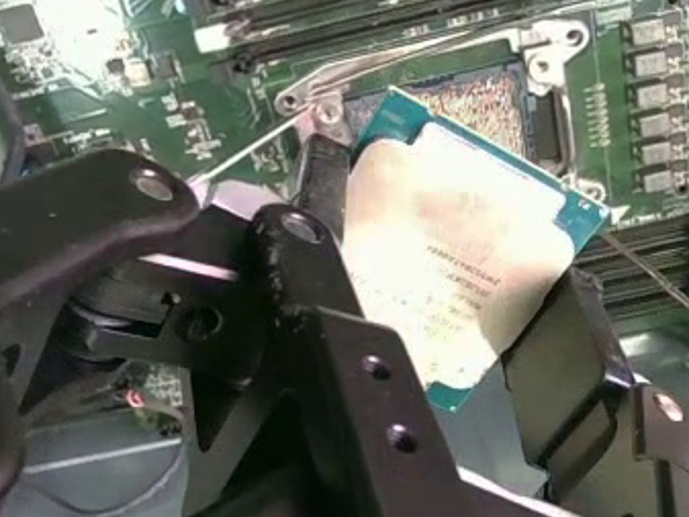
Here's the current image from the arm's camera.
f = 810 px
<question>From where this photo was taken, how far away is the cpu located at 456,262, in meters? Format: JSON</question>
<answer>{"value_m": 0.14}</answer>
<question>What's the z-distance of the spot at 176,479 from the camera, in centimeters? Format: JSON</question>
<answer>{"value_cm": 31}</answer>
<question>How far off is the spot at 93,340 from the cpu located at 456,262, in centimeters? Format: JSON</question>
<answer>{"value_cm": 7}</answer>
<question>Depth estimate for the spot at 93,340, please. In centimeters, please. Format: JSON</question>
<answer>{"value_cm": 10}</answer>
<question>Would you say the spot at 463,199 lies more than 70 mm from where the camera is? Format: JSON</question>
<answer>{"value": true}</answer>
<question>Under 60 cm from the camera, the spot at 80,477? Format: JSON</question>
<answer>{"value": true}</answer>
